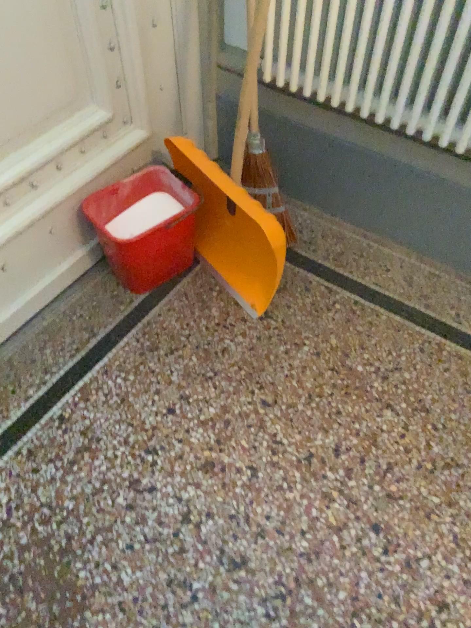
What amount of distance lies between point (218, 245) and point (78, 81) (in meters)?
0.62

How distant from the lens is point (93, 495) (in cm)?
125

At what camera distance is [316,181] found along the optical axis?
178 centimetres

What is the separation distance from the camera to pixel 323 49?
1.39 meters

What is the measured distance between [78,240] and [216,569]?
1.01 meters

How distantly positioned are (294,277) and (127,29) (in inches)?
33.5

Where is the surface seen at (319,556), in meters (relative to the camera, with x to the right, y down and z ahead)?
(0.19, 0.56, 1.16)

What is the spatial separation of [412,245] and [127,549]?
124 cm

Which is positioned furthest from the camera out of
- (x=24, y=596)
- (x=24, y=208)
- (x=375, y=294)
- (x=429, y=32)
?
(x=375, y=294)

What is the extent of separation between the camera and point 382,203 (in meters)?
1.68

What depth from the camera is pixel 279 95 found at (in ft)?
5.37

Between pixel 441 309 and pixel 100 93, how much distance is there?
117cm

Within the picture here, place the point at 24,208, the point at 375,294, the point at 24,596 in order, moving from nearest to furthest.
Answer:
the point at 24,596 → the point at 24,208 → the point at 375,294

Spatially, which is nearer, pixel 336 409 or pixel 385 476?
pixel 385 476

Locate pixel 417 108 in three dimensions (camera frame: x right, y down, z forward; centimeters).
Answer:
(47, -51, 134)

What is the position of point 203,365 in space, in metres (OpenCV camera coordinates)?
(-0.09, 0.16, 1.47)

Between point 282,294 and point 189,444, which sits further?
point 282,294

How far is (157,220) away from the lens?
1581mm

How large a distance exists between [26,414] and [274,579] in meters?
0.75

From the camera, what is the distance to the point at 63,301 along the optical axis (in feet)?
5.25

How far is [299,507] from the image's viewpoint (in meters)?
1.22

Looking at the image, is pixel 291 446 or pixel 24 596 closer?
pixel 24 596

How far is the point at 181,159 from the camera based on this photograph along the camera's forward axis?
1.62 meters
